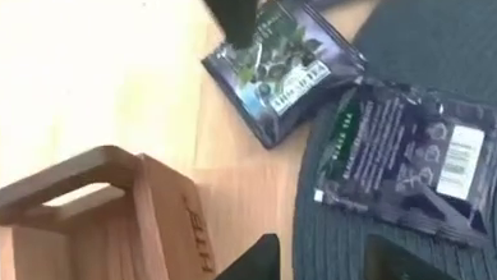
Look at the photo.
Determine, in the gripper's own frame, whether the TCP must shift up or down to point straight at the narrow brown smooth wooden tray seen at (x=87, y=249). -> Down.
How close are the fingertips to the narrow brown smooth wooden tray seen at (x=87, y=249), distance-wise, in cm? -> Approx. 15.1 cm.
